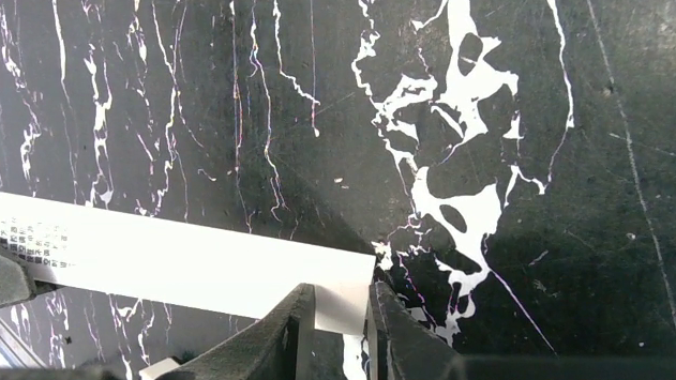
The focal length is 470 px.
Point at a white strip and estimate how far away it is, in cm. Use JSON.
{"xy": [121, 254], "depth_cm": 15.1}
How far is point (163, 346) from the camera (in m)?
0.266
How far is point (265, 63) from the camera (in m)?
0.163
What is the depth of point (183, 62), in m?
0.193
